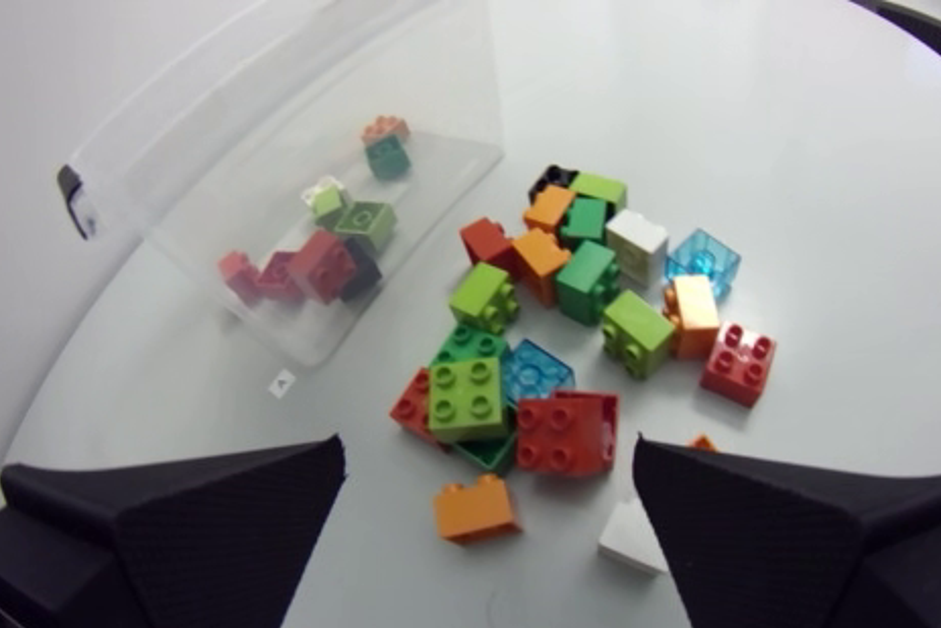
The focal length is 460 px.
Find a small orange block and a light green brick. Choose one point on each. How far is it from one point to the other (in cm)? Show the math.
Small orange block: at (472, 509), depth ≈ 18.0 cm
Light green brick: at (486, 305), depth ≈ 23.6 cm
Offset across the image ≈ 8.7 cm
Depth offset = 23.6 − 18.0 = 5.6 cm
Distance = √(offset across the image² + depth offset²) = √(8.7² + 5.6²) = 10.3 cm
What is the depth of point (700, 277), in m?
0.214
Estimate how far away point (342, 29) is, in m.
0.164
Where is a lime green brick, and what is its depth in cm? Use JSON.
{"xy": [635, 326], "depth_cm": 20.8}
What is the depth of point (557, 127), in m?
0.356
